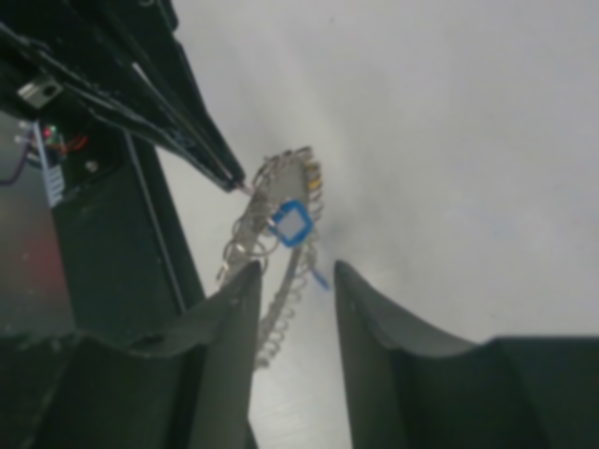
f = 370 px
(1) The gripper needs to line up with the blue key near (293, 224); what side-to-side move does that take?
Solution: left: 0.1 in
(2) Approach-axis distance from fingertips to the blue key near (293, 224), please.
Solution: about 1.6 in
